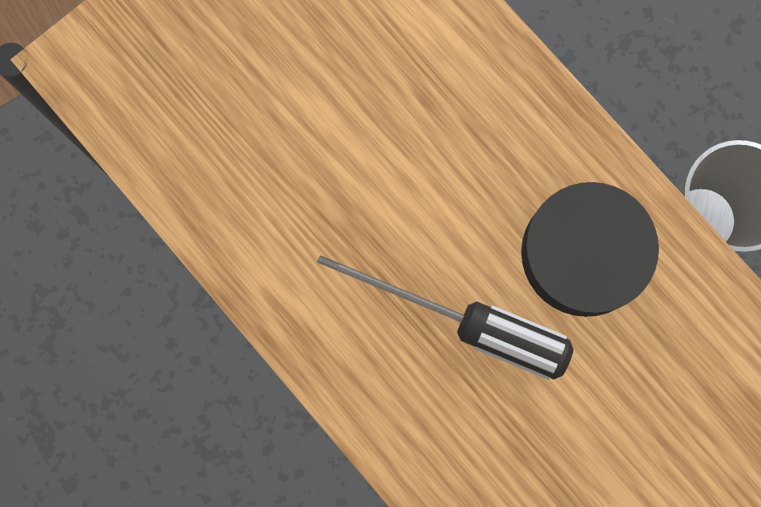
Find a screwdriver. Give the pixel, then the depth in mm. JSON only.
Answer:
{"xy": [491, 330], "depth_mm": 516}

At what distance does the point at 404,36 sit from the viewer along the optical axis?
557 millimetres

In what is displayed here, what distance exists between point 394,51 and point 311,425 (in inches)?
14.04

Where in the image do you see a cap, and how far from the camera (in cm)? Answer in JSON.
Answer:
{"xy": [590, 249], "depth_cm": 52.1}

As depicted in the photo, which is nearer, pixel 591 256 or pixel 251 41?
pixel 591 256

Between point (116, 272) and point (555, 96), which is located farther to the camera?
point (116, 272)

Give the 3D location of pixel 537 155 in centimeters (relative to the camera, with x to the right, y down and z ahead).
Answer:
(7.5, -4.7, 54.9)

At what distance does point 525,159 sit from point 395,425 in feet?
0.461

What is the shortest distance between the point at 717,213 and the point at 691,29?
14.4 centimetres

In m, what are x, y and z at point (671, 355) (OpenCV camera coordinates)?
(0.136, 0.048, 0.535)

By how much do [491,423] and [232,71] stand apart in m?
0.208

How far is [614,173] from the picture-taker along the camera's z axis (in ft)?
1.796

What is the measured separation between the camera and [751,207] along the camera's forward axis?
82.1cm

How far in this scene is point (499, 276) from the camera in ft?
1.771

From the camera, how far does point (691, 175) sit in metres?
0.761

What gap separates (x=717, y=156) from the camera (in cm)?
78.2

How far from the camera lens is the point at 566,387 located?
53.2cm

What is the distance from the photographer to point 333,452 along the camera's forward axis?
0.826m

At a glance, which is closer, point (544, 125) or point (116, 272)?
point (544, 125)
